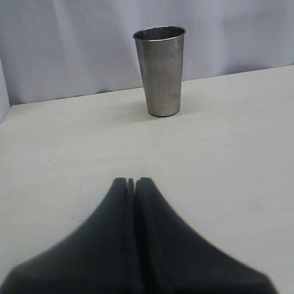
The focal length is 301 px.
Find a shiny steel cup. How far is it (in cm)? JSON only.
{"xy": [161, 70], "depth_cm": 50.0}
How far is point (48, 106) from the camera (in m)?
0.66
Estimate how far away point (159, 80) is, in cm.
51.1
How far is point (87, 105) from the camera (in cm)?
63.5
